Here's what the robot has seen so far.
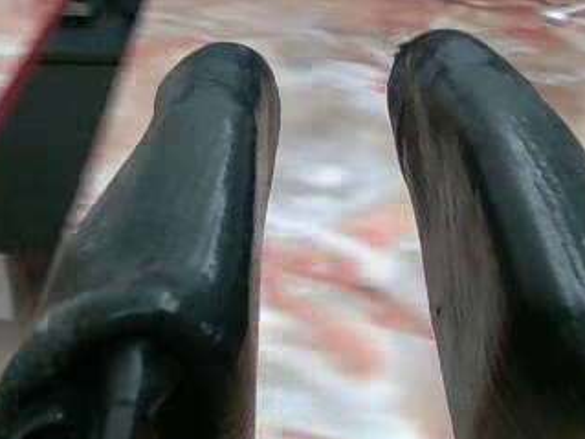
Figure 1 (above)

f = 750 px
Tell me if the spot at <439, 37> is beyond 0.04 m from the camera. Yes
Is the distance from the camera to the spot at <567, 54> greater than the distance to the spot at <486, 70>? Yes
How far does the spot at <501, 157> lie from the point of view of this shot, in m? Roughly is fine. 0.07
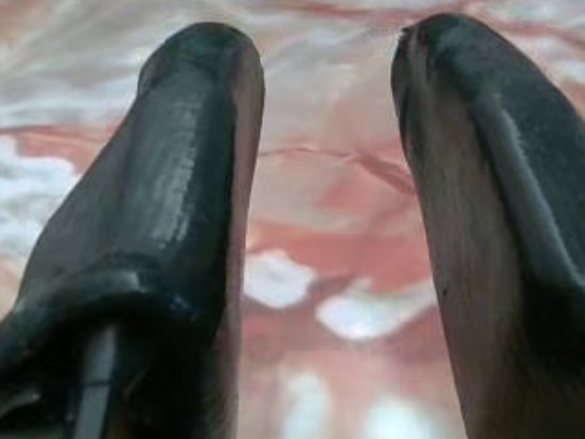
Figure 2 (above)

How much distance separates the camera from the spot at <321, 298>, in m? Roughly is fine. 0.23
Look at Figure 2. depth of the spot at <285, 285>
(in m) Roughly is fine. 0.24
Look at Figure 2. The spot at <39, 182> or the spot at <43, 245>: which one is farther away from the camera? spot at <39, 182>
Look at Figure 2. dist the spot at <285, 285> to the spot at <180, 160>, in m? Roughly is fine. 0.17
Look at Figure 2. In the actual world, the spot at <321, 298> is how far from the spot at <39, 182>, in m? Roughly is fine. 0.14
